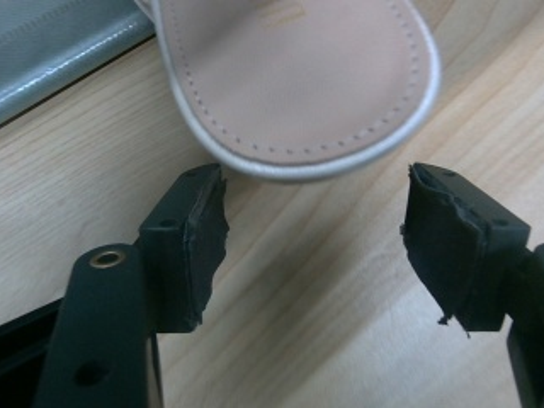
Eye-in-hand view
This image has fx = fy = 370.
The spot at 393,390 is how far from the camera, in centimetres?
11.8

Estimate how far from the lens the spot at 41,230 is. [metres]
0.127

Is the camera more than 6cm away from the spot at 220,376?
yes

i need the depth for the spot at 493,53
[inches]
5.8

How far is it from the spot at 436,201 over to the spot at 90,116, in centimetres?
12.0

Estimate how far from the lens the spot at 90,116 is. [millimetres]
136

